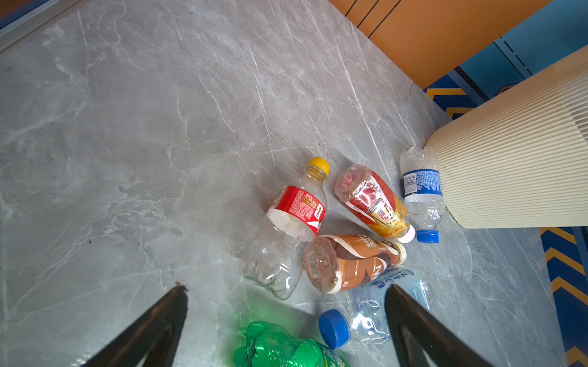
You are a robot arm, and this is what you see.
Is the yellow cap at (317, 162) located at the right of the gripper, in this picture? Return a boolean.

True

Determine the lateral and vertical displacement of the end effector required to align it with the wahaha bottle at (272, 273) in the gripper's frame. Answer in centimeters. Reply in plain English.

To line the gripper up with the wahaha bottle at (272, 273) in its own frame, it should move 1.1cm to the left and 6.5cm down.

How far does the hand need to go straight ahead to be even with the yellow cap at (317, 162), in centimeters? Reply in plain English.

Only counting the approach direction, the yellow cap at (317, 162) is forward of the fingertip plane by 18.4cm.

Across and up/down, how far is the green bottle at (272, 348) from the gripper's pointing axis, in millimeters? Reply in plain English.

To line the gripper up with the green bottle at (272, 348) in its own frame, it should move 11mm to the left and 113mm down.

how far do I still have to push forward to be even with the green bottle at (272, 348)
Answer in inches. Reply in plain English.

For the fingertips to be even with the green bottle at (272, 348), the arm must advance 1.4in.

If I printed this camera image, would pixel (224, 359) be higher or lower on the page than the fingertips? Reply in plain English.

Pixel (224, 359) is lower in the camera image.

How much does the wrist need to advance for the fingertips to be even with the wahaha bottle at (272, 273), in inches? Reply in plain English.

The axial distance from the jaws to the wahaha bottle at (272, 273) is 2.7in.

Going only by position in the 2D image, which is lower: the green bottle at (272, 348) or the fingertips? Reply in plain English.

In the 2D image, the green bottle at (272, 348) appears lower than the fingertips.

